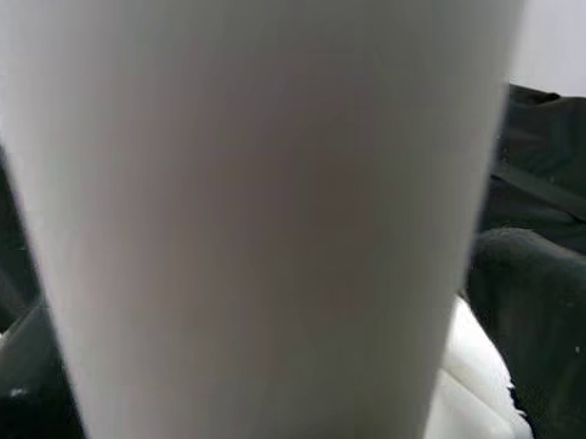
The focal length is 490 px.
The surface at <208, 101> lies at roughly 0.046m from the camera.
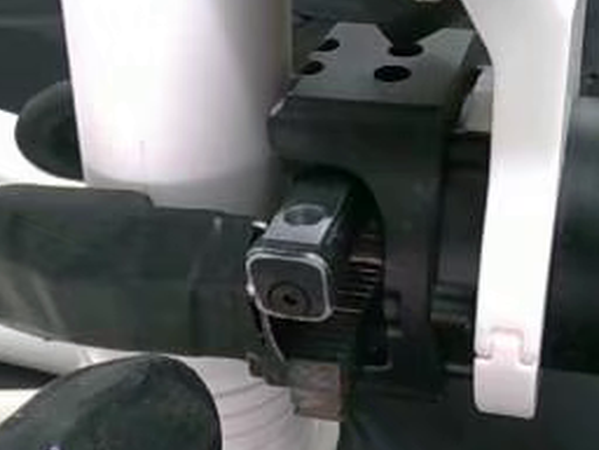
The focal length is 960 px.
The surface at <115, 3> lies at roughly 0.147m from the camera.
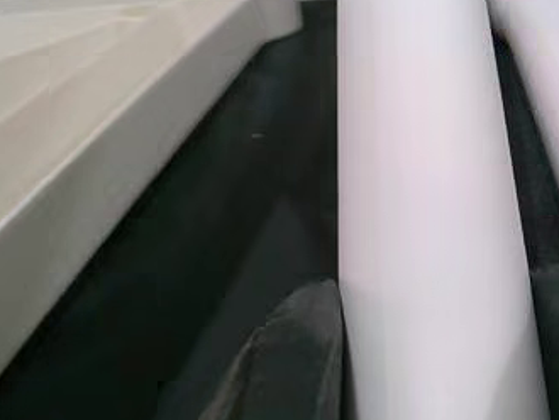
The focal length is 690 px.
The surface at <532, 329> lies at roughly 0.081m from the camera.
